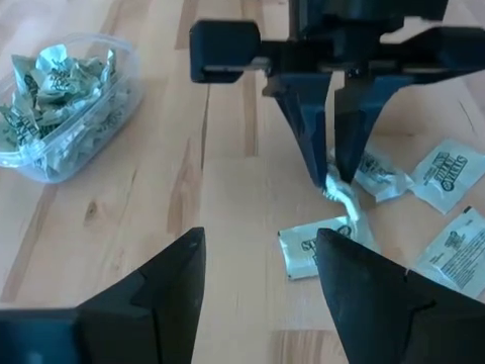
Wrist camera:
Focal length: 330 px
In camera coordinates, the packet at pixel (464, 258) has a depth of 19.2 centimetres.
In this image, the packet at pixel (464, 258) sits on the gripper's right.
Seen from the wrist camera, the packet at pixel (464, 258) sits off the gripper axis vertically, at 5.1 centimetres down.
